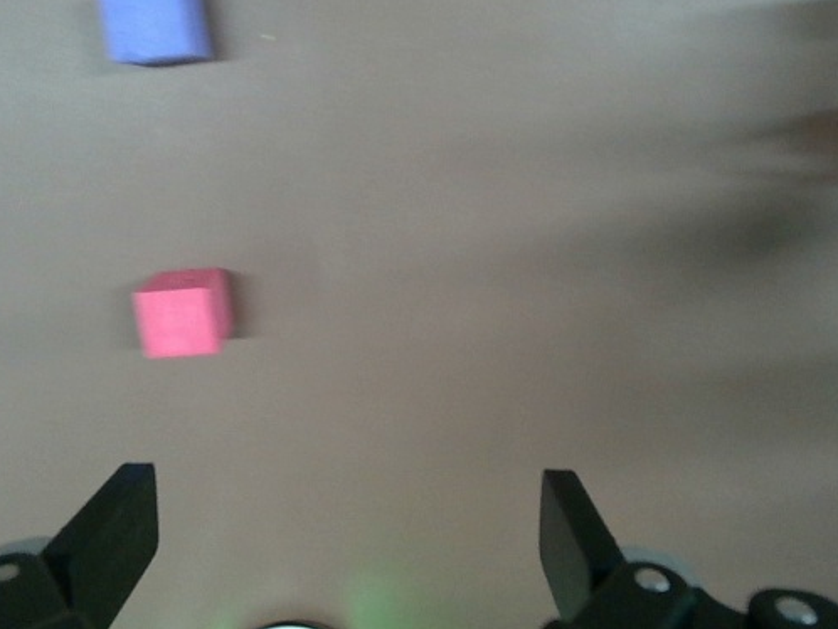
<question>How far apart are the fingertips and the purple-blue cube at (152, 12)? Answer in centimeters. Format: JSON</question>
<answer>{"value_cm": 43.7}</answer>
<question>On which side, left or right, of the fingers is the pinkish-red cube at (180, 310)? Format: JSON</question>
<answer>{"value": "left"}</answer>
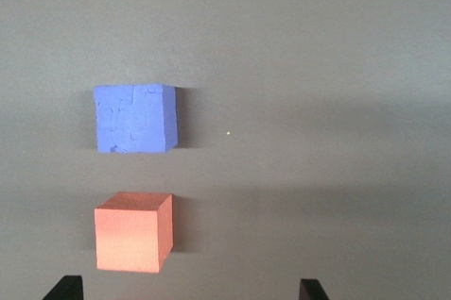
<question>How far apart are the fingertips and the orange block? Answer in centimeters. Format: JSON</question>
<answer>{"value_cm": 17.9}</answer>
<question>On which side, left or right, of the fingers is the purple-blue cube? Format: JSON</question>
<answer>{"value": "left"}</answer>
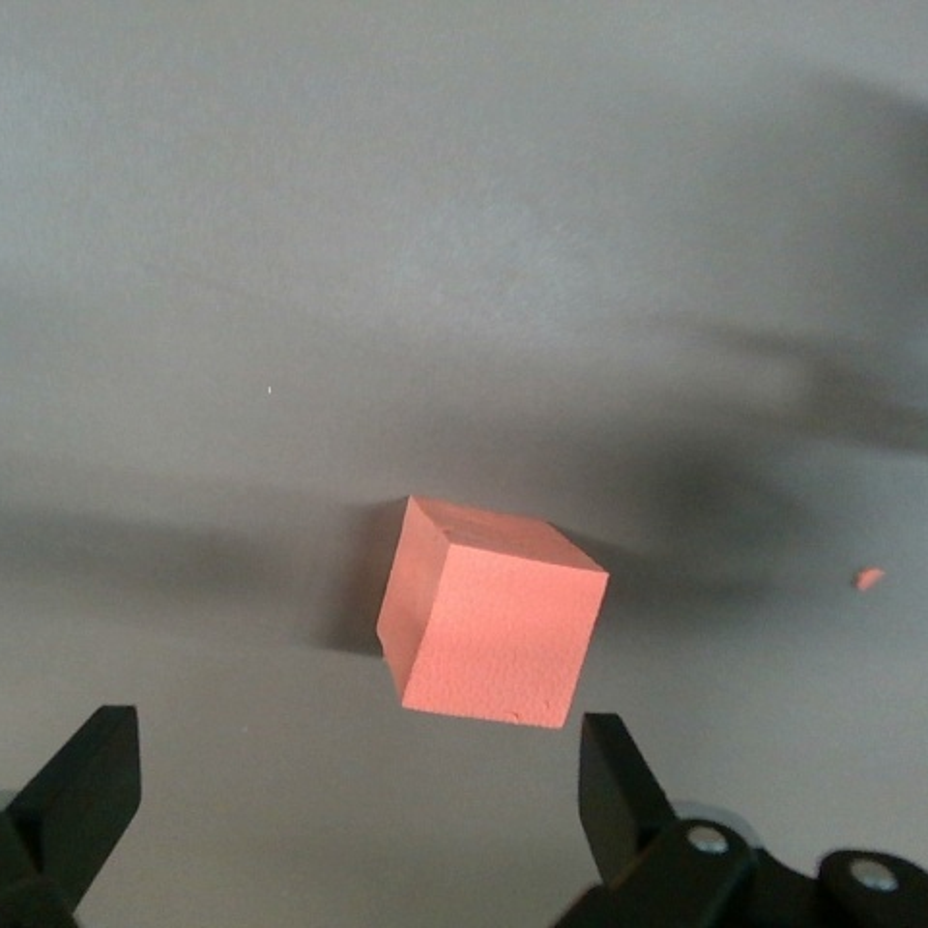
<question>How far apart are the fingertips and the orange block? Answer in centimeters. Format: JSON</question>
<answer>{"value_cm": 8.9}</answer>
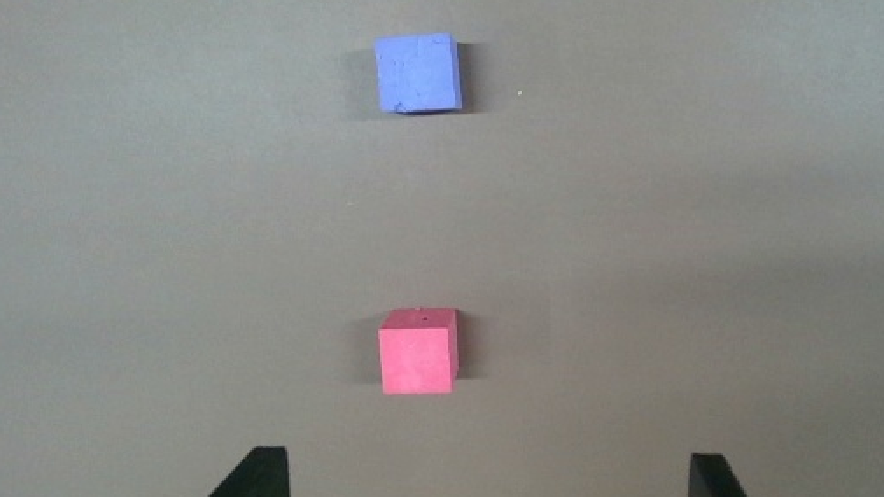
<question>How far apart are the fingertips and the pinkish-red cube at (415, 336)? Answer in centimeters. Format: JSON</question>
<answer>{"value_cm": 42.8}</answer>
